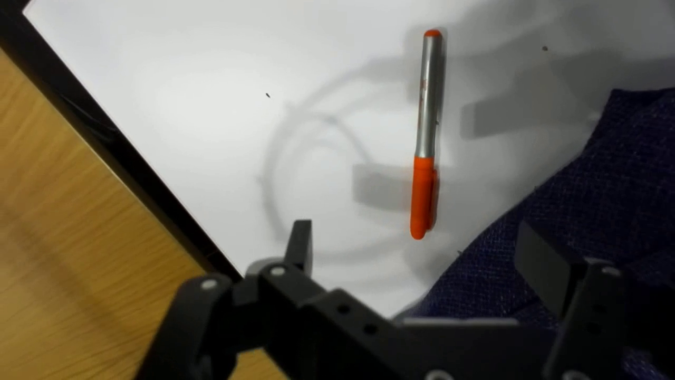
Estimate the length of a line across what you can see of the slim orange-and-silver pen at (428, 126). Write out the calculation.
Real size ≈ 13.7 cm
Endpoints: (421, 239), (435, 29)
Size in the image = √((435 - 421)² + (239 - 29)²) = 210 px
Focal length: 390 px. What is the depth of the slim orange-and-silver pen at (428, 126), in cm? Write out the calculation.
Distance = focal length · real size / size in the image = 390 · 13.7 / 210 = 25.4 cm
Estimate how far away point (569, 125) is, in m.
0.23
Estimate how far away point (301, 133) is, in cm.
26.4
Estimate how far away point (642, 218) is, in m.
0.21
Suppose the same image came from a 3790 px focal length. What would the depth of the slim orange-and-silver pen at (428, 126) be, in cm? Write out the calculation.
Distance = focal length · real size / size in the image = 3790 · 13.7 / 210 = 247.3 cm
